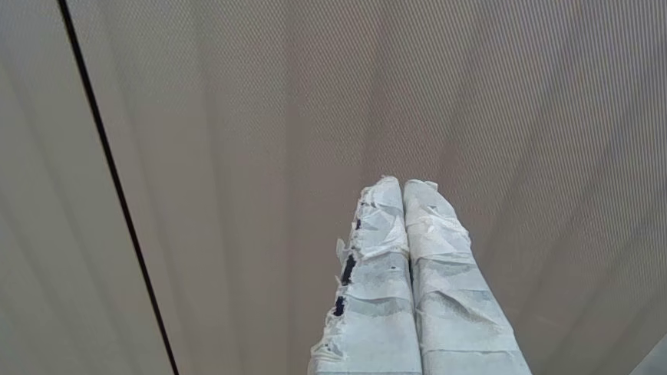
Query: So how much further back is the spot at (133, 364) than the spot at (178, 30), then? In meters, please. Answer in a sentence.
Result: The gap is 0.206 m.
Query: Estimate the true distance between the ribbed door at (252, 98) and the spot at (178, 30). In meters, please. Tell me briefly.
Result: 0.048 m
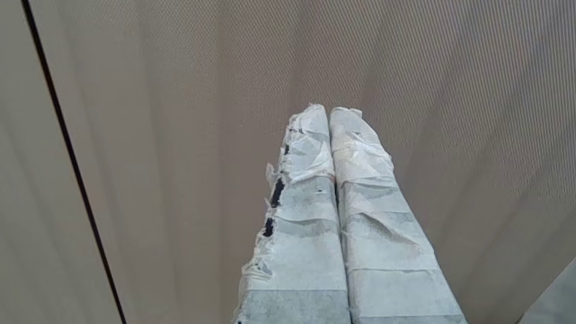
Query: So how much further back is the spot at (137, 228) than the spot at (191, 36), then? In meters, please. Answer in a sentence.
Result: The gap is 0.126 m.
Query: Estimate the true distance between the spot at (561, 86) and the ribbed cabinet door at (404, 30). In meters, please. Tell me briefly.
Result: 0.105 m
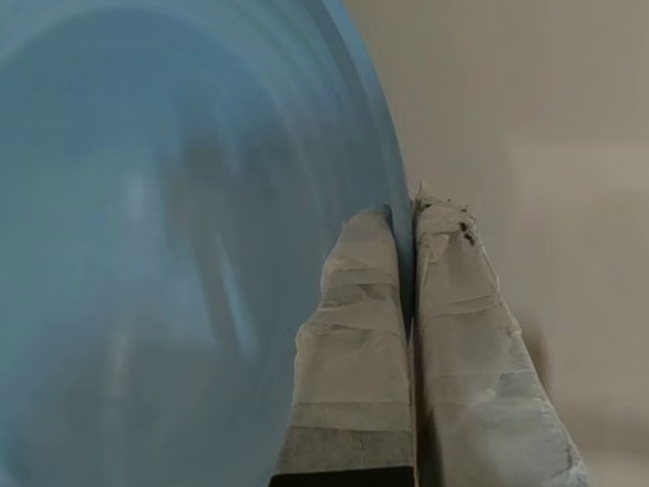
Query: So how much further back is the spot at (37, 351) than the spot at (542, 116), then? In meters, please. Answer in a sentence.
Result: The gap is 0.032 m.
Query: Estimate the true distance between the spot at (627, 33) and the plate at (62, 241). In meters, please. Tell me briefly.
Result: 0.170 m
